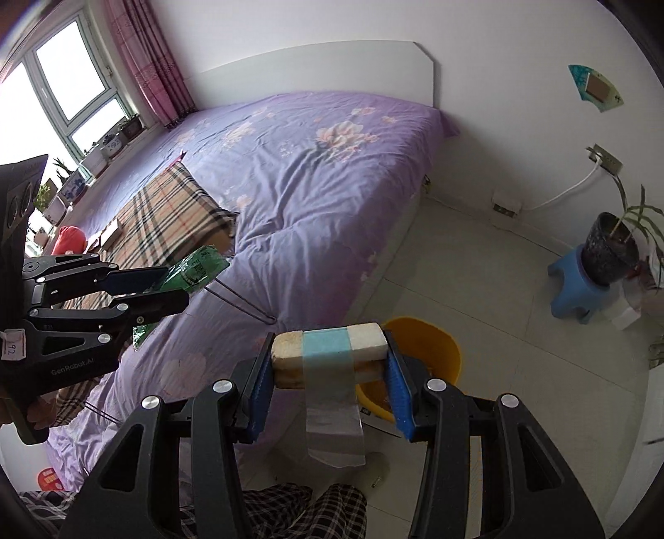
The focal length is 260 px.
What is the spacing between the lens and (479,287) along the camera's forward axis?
2.990 feet

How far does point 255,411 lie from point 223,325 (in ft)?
1.496

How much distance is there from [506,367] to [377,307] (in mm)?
564

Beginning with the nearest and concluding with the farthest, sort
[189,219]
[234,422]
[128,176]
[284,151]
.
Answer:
[234,422] → [189,219] → [284,151] → [128,176]

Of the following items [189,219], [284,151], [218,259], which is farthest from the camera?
[284,151]

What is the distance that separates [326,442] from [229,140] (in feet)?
4.085

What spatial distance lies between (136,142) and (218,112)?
28.51 inches

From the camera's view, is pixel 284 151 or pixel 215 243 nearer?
pixel 215 243

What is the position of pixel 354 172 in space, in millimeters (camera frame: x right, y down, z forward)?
(62, -269, 643)

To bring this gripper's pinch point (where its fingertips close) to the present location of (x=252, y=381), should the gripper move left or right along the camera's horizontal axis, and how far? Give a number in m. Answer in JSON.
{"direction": "left", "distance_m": 0.028}

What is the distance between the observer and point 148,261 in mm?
243

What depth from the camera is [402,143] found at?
677 millimetres

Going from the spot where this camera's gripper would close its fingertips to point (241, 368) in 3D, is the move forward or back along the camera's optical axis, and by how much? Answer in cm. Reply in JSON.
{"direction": "back", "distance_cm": 4.1}

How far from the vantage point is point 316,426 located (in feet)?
0.304

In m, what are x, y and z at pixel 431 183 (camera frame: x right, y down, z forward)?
(0.484, -0.435, 1.113)

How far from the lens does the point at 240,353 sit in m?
0.440

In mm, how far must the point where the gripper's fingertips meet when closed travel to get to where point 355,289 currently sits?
457

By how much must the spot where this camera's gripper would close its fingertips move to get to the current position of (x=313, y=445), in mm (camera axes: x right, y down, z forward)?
(-9, 37, -39)

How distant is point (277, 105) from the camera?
3.493 ft

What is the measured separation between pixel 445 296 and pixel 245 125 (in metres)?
1.207

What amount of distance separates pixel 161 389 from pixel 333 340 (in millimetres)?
540

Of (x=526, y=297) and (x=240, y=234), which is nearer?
(x=240, y=234)

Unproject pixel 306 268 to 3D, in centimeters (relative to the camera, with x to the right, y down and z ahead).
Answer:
(-5.1, -1.0, 51.0)

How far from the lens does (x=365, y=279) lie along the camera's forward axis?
62.0 centimetres

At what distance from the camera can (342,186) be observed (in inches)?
24.42

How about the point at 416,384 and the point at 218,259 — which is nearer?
the point at 416,384

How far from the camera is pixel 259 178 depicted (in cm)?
75.6
